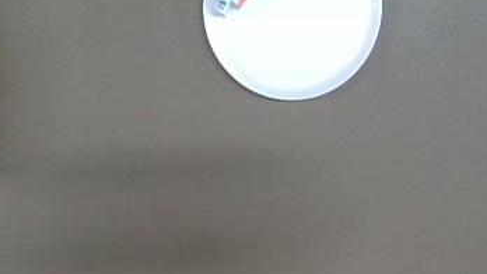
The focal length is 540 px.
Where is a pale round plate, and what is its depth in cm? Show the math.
Pixel: (301, 35)
Endpoints: (203, 6), (381, 6)
Size in the image = 381 - 203 = 178 px
True size ~ 18.4 cm
Distance = focal length * true size / size in the image = 540 * 18.4 / 178 = 55.8 cm
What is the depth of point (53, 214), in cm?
63.0
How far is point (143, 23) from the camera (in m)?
0.577
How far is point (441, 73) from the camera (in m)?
0.581
